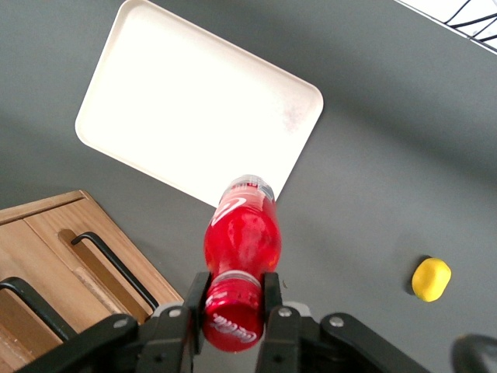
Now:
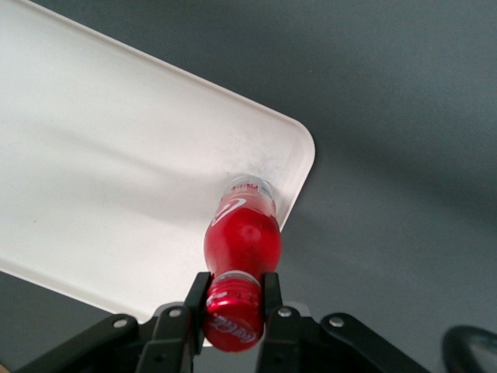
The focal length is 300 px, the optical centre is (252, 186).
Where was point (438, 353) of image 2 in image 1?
[392, 241]
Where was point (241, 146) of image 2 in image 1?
[279, 102]
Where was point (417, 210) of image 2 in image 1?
[381, 147]
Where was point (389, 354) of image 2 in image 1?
on the gripper
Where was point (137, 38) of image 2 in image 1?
[224, 37]
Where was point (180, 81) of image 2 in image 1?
[247, 62]
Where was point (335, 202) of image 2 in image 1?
[332, 139]
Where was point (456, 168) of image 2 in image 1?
[405, 122]
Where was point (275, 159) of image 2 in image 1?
[298, 111]
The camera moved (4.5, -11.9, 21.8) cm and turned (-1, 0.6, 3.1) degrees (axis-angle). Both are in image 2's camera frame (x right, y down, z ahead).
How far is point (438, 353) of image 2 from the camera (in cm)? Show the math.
Same point in image 1: (392, 241)
Lens distortion: small
Corrected for the turn = (392, 241) rotated by (1, -0.6, -3.1) degrees = (390, 228)
Parallax in y = 228 - 353 = -125 px
Pixels from centre = 228 - 186 = 42 px
Depth = (focal length * move down - pixels from centre * move ahead) / parallax = (300 * (-11.9) - 42 * 21.8) / (-125) = (-3570 - 915.6) / (-125) = -4485.6 / (-125) = 35.9 cm
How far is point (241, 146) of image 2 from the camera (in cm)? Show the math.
Same point in image 1: (279, 102)
Lens distortion: small
Corrected for the turn = (279, 102) rotated by (1, -0.6, -3.1) degrees = (271, 95)
Parallax in y = 95 - 146 = -51 px
Pixels from centre = 95 - 186 = -91 px
Depth = (focal length * move down - pixels from centre * move ahead) / parallax = (300 * (-11.9) - (-91) * 21.8) / (-51) = (-3570 - (-1983.8)) / (-51) = -1586.2 / (-51) = 31.1 cm
